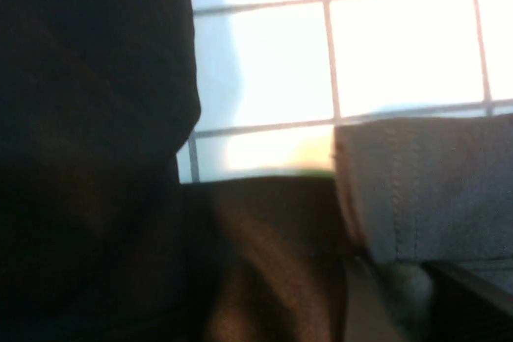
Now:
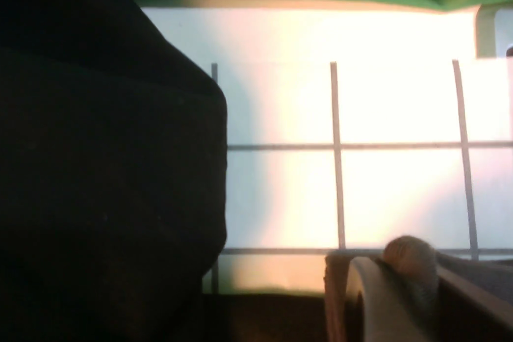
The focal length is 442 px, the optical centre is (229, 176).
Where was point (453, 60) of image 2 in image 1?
out of view
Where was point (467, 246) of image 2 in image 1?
[481, 99]
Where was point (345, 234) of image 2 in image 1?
[340, 101]
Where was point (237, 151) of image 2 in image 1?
[206, 16]
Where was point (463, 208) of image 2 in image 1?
[475, 56]
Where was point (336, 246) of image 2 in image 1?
[330, 115]
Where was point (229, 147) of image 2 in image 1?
[195, 12]
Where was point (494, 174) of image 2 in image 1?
[509, 13]
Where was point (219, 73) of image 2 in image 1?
out of view
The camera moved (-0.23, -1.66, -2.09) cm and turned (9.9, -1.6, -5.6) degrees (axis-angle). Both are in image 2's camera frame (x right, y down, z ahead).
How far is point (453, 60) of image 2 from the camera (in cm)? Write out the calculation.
Same point in image 1: out of view, so can't triangulate
Depth ≈ 16.7 cm
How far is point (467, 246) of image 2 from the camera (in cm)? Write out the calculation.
Same point in image 1: (481, 99)
Lens distortion: small
With the camera's turn undone = (481, 99) rotated by (-9.9, 1.6, 5.6) degrees = (498, 201)
Disparity in y = 201 - 246 = -45 px
Pixels from centre = 201 - 176 = 25 px
Depth = (focal length * move down - pixels from centre * move ahead) / disparity = (442 * (-1.66) - 25 * (-2.09)) / (-45) = (-733.72 - (-52.25)) / (-45) = -681.47 / (-45) = 15.1 cm
